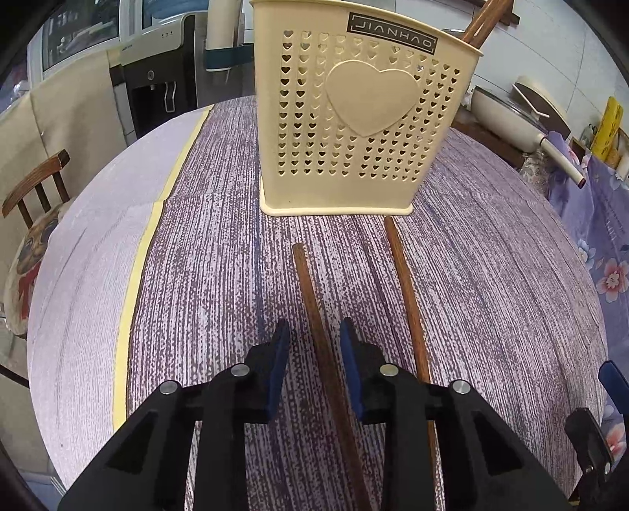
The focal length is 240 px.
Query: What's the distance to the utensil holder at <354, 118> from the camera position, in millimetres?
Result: about 122 millimetres
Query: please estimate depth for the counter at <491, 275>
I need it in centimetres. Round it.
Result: about 17 centimetres
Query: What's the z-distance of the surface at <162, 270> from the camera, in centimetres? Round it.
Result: about 14 centimetres
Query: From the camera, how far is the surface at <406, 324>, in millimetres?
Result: about 136 millimetres
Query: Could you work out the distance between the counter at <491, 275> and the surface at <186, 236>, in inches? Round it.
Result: about 10 inches
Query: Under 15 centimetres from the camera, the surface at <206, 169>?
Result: no
